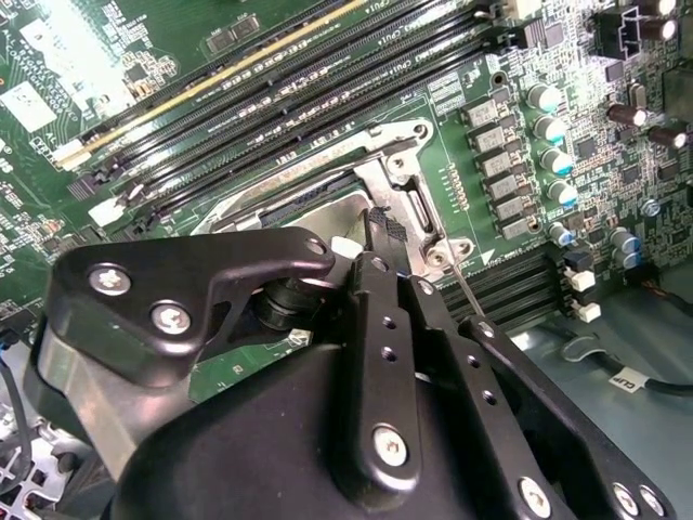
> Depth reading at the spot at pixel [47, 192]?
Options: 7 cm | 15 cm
15 cm
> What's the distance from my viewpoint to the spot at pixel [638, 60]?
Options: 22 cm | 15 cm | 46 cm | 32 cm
15 cm
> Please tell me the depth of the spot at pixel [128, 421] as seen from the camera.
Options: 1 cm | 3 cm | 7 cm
7 cm
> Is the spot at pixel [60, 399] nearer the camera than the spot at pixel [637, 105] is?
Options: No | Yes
Yes
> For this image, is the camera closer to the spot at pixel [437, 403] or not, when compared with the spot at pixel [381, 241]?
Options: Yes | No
Yes
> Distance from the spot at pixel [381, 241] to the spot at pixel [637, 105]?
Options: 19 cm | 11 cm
11 cm
